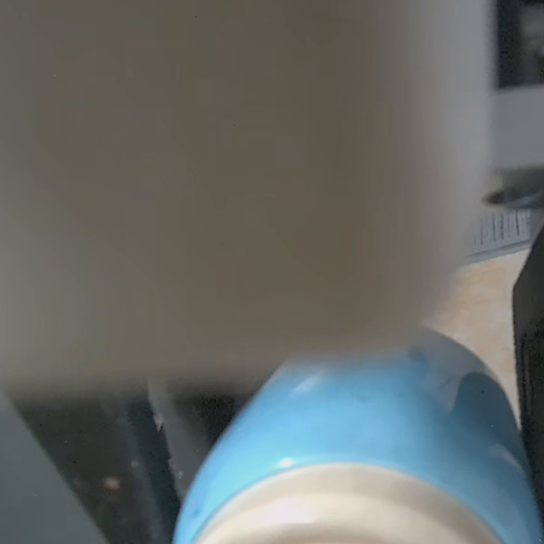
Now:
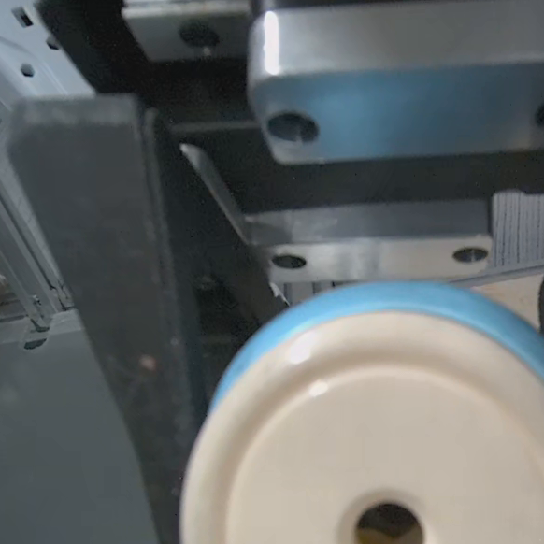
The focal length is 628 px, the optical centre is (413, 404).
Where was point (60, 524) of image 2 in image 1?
[52, 541]
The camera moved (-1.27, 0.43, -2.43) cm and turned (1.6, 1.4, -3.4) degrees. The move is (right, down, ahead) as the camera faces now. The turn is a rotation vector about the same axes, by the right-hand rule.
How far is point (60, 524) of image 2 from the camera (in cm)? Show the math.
In image 1: (52, 541)
Lens distortion: small, but non-square pixels can throw off triangulation
Estimated depth: about 45.9 cm
